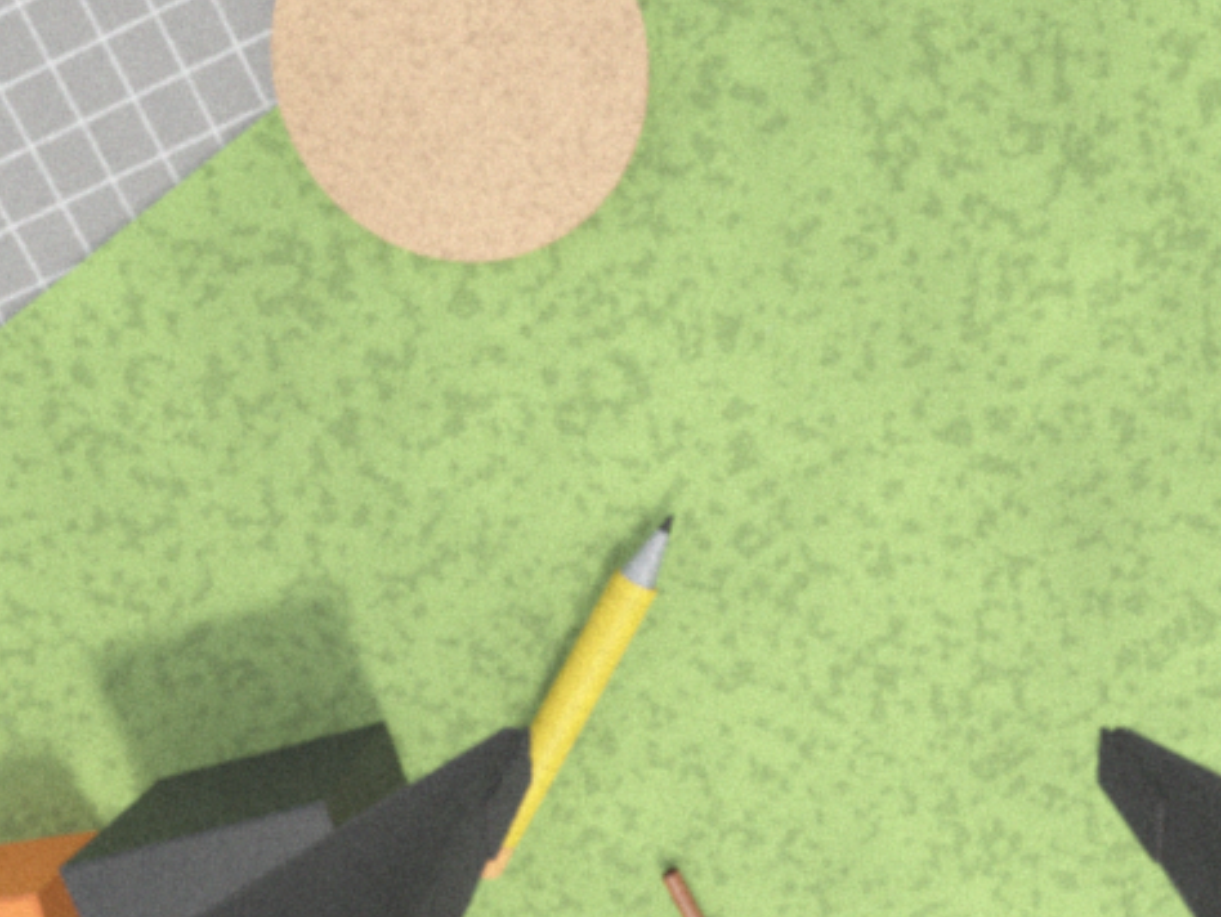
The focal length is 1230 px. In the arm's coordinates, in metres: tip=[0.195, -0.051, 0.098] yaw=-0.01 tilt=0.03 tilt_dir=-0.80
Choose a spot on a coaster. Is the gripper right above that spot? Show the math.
Coaster: pixel (462, 104)
Where the gripper would land: (773, 523)
Gap right in the image ≈ -0.072 m
Gap up in the image ≈ 0.099 m
Image right, in the arm's axes = (cos(yaw), sin(yaw)) = (cos(-0.01), sin(-0.01)) = (1.000, -0.010)
Image up, in the arm's axes = (-sin(yaw), cos(yaw)) = (0.010, 1.000)
Move = gap right × image right + gap up × image up = -0.072 × (1.000, -0.010) + 0.099 × (0.010, 1.000) = (-0.071, 0.100) m
Target = tip + move = (0.195, -0.051) + (-0.071, 0.100) = (0.124, 0.049) m
Distance to move = √((-0.071)² + 0.100²) = 0.123 m
Lined up (within 0.02 m)? 0.123 ≥ 0.02, so no
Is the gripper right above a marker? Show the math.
Marker: pixel (588, 673)
Where the gripper would land: (773, 523)
Gap right in the image ≈ -0.047 m
Gap up in the image ≈ -0.035 m
Image right, in the arm's axes = (cos(yaw), sin(yaw)) = (cos(-0.01), sin(-0.01)) = (1.000, -0.010)
Image up, in the arm's axes = (-sin(yaw), cos(yaw)) = (0.010, 1.000)
Move = gap right × image right + gap up × image up = -0.047 × (1.000, -0.010) + (-0.035) × (0.010, 1.000) = (-0.047, -0.035) m
Target = tip + move = (0.195, -0.051) + (-0.047, -0.035) = (0.148, -0.086) m
Distance to move = √((-0.047)² + (-0.035)²) = 0.059 m
Lined up (within 0.02 m)? 0.059 ≥ 0.02, so no
